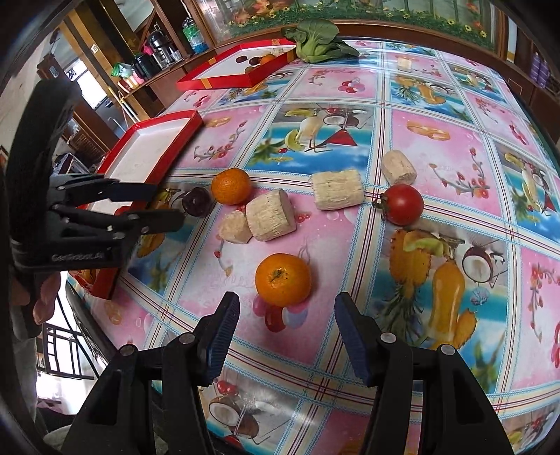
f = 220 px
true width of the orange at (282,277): 3.4 centimeters
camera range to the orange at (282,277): 12.3 centimeters
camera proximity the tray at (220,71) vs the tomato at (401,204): the tomato
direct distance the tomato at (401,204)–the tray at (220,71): 53.2 centimeters
